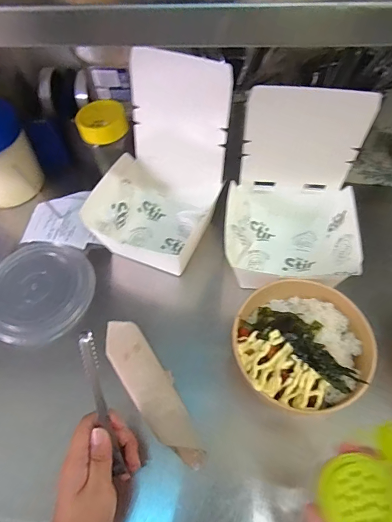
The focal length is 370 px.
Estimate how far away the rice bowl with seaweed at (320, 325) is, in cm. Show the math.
Endpoints: (232, 346), (377, 347)
Real size ≈ 16.0 cm
Apparent size = √((377 - 232)² + (347 - 346)²) = 145 px
Depth = focal length × real size / apparent size = 370 × 16.0 / 145 = 40.8 cm
